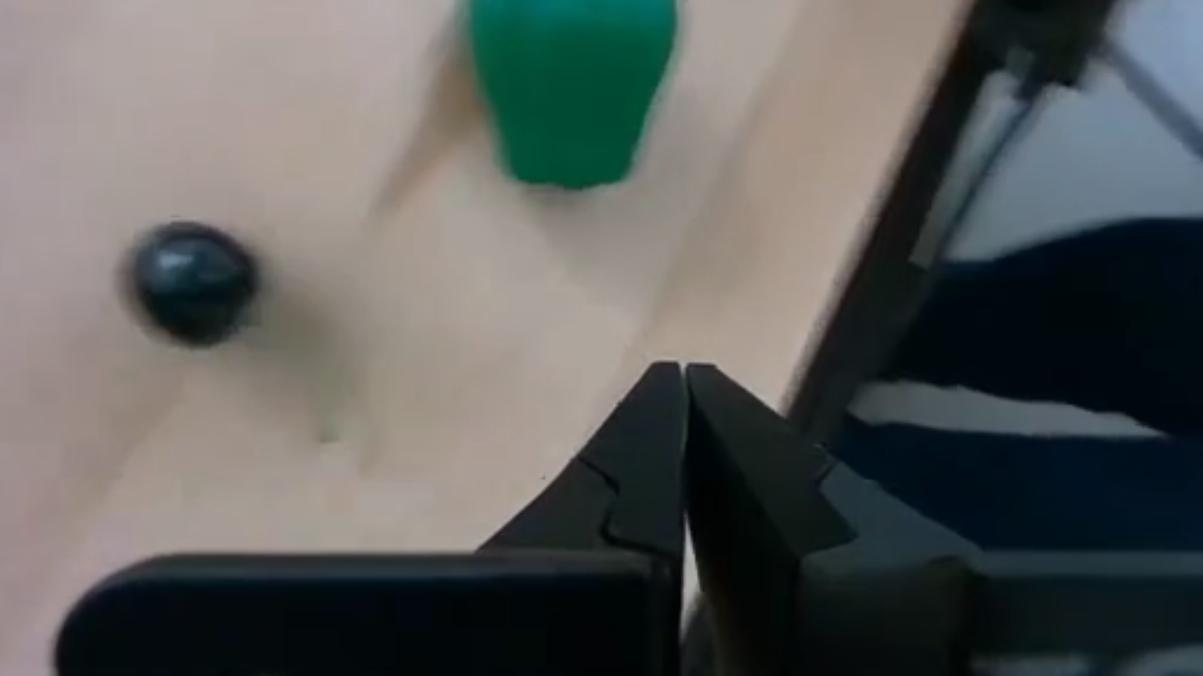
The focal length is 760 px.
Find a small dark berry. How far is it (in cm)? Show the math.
Position in the image: (188, 281)
Endpoints: (131, 247), (249, 314)
Apparent size = √((249 − 131)² + (314 − 247)²) = 136 px
Real size ≈ 2.5 cm
Depth = focal length × real size ÷ apparent size = 760 × 2.5 ÷ 136 = 14.0 cm
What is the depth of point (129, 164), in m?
0.16
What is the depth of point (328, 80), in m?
0.17
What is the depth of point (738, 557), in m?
0.07
